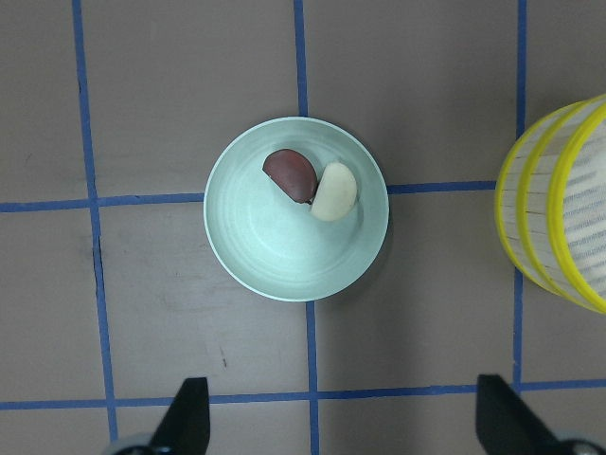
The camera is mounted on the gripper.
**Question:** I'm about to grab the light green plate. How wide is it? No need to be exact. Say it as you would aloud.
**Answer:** Twenty centimetres.

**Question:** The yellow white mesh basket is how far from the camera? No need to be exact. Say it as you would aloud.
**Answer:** Thirty-eight centimetres.

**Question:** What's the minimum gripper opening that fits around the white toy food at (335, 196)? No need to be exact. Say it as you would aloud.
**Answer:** Four centimetres.

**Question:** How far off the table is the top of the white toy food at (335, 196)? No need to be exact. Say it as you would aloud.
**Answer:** Four centimetres.

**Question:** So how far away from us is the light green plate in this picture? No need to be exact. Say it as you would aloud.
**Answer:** Fifty centimetres.

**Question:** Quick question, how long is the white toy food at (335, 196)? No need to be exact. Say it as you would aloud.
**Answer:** Six centimetres.

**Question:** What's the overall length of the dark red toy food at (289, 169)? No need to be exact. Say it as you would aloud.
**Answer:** Six centimetres.

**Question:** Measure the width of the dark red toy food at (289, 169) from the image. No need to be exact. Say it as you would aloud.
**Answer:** Four centimetres.

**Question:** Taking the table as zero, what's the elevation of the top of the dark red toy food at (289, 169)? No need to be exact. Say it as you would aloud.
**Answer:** Four centimetres.

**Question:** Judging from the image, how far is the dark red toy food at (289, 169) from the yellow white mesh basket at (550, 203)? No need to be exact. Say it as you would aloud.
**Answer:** Twenty-four centimetres.

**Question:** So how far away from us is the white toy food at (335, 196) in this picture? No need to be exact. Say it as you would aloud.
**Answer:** Forty-six centimetres.

